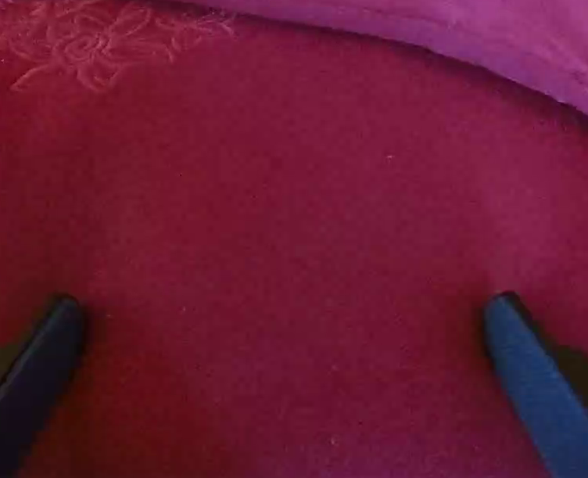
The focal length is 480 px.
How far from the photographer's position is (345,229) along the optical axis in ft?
0.38

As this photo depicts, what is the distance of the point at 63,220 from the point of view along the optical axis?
0.11 meters

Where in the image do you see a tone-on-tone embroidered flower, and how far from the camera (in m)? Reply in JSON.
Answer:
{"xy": [95, 44], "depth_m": 0.145}

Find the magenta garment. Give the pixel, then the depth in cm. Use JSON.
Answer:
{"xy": [252, 239], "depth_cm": 11.3}

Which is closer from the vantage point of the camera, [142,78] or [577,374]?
[577,374]

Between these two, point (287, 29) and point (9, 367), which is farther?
point (287, 29)

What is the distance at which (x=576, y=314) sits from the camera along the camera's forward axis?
0.344ft

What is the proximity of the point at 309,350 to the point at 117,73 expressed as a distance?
0.336 ft

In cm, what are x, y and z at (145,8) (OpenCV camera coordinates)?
(-5.5, -8.3, 15.4)

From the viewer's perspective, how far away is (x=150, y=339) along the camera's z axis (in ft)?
0.33

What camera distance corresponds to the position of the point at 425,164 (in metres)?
0.12

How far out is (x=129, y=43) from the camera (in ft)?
0.47

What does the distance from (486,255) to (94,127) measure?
0.11 meters

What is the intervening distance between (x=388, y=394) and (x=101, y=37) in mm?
143

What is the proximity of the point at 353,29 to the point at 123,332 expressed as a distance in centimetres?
11.3

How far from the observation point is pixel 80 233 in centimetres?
11.3

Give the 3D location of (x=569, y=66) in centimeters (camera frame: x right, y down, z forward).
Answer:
(8.9, -5.2, 12.9)

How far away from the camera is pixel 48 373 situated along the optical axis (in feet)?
0.28
